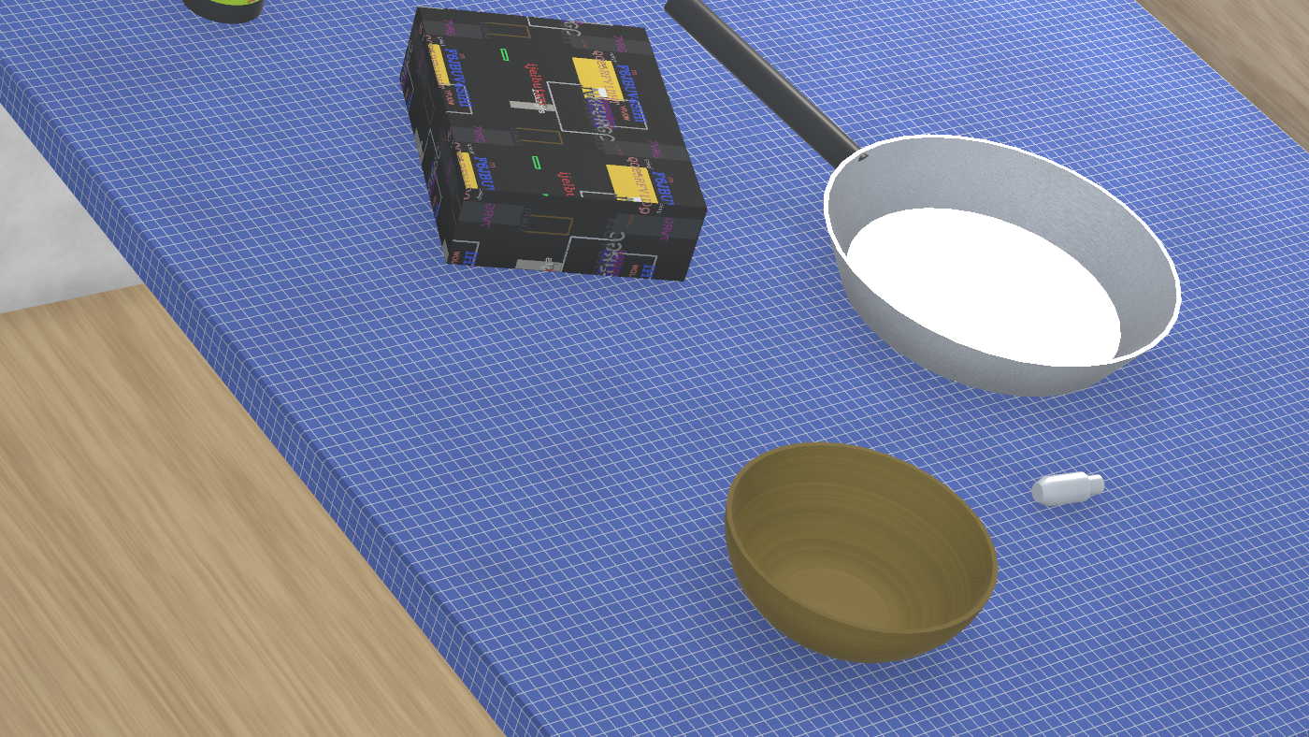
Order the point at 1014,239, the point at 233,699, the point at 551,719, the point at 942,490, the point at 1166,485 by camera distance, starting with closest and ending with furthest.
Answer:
the point at 551,719, the point at 942,490, the point at 1166,485, the point at 1014,239, the point at 233,699

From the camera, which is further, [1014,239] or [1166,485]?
[1014,239]

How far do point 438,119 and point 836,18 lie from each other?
1.358 feet

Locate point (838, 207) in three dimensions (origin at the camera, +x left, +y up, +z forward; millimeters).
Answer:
(-119, 104, 2321)

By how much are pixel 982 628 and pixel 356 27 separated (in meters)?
0.63

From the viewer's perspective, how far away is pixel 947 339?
2.21 metres

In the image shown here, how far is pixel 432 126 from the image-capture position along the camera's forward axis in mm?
2273

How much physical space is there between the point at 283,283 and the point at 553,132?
0.21 meters

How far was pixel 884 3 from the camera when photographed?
8.520ft

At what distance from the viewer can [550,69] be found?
2.31m

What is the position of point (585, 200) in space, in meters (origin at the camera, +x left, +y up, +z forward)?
(0.042, 0.103, 2.209)

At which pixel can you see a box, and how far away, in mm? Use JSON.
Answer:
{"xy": [550, 146], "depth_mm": 2242}

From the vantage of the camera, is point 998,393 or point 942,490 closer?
point 942,490

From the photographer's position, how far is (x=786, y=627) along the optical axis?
78.02 inches

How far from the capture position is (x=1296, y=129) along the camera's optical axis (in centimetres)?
258.8

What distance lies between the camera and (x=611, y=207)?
7.272ft

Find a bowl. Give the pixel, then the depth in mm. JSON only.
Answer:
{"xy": [856, 551], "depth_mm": 2088}

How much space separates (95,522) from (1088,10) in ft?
2.95

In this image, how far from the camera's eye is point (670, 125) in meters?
2.29
